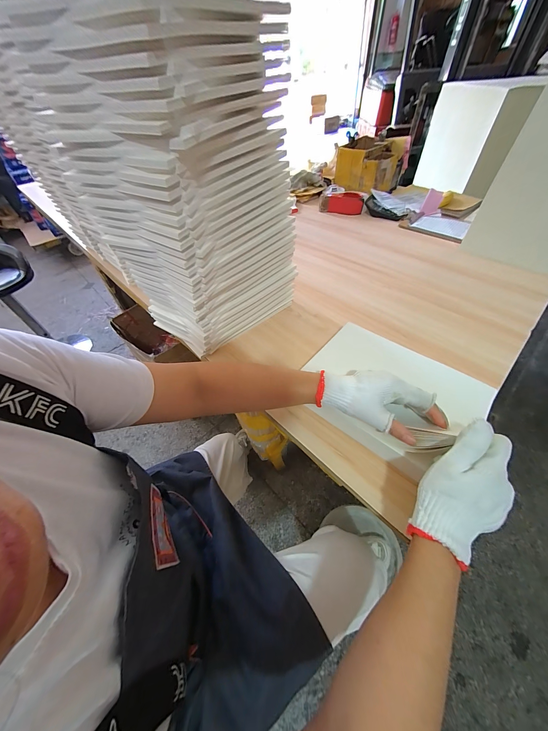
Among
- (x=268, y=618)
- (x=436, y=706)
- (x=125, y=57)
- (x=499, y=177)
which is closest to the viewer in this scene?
(x=436, y=706)

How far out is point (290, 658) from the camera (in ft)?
1.06

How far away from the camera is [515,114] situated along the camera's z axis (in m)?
1.36

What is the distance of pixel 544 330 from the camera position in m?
1.61

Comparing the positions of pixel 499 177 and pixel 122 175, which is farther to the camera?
pixel 499 177

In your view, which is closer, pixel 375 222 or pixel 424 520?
pixel 424 520

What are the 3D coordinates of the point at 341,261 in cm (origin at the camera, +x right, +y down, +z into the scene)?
(20.2, -31.0, 75.3)

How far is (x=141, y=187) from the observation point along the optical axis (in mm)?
306

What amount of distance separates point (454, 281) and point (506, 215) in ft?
0.71

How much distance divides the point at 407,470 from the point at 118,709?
0.35 metres

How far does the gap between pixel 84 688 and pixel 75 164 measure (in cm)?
49.8

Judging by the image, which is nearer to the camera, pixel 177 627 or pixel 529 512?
pixel 177 627

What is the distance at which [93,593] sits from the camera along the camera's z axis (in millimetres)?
179

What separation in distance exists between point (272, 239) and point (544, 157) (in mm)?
630

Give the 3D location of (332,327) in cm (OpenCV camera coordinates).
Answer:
(13.1, -8.4, 55.9)

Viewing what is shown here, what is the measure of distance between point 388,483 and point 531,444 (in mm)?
1324

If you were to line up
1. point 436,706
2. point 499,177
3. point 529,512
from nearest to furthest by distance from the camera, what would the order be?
point 436,706 → point 499,177 → point 529,512

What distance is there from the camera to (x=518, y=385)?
1331mm

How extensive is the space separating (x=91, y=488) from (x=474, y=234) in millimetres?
1020

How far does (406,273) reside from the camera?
69.2 centimetres

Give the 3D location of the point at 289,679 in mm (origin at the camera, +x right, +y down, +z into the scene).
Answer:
(20, 400, 320)

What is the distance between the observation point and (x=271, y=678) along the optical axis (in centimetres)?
31.5

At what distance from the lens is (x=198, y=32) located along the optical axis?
23.8 cm
